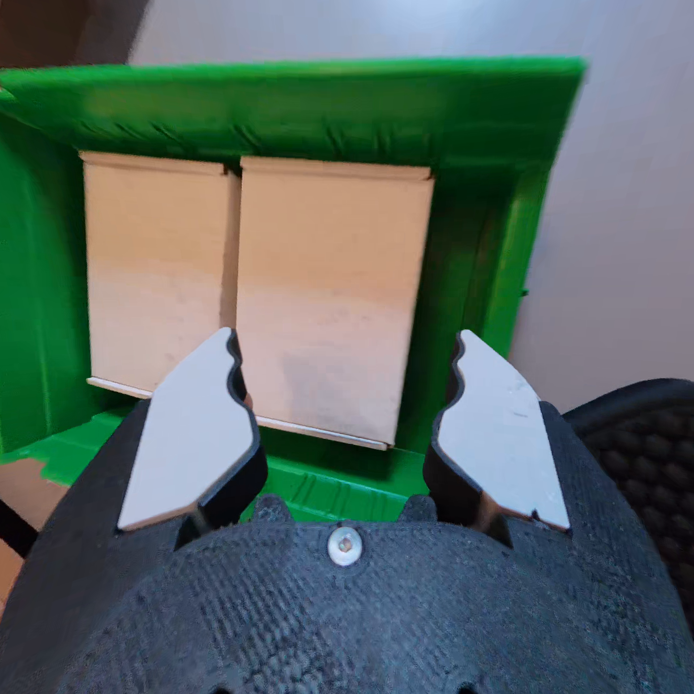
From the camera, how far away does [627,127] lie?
16.7 cm

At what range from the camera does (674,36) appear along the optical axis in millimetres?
156

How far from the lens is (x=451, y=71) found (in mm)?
97

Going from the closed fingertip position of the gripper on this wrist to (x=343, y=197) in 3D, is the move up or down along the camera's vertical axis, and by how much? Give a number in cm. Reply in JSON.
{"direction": "up", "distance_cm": 7.1}

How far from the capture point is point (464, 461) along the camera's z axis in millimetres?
68

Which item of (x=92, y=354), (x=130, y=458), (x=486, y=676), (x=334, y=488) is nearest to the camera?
(x=486, y=676)

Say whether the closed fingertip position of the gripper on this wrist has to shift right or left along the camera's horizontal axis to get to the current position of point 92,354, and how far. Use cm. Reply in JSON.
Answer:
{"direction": "left", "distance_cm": 18.4}

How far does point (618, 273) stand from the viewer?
18.0cm

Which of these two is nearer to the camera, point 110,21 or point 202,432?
point 202,432

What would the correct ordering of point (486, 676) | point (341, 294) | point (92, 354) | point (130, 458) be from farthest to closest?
point (92, 354), point (341, 294), point (130, 458), point (486, 676)

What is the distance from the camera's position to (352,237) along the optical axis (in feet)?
0.52

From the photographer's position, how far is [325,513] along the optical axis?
168mm

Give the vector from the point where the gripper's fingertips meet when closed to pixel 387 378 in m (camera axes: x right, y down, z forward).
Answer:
(0.024, 0.028, 0.024)

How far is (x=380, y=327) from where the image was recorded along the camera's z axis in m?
0.16

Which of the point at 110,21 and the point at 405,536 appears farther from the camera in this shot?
the point at 110,21

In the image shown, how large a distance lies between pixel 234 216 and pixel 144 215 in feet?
0.20

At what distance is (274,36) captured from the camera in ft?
0.66

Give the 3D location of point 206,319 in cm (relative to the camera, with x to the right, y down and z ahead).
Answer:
(-9.0, -1.7, 18.6)

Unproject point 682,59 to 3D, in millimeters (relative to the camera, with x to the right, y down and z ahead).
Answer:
(181, -155, 157)

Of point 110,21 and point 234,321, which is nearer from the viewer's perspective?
point 234,321

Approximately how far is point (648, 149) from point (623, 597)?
23.3 centimetres

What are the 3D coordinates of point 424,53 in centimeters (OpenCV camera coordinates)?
(4.9, -18.5, 18.3)

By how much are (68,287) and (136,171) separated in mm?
96

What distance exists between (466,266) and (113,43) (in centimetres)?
32.0

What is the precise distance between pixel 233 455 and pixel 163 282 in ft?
0.54

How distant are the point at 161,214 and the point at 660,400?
0.32 meters

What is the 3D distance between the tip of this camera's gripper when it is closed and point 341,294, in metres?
0.03
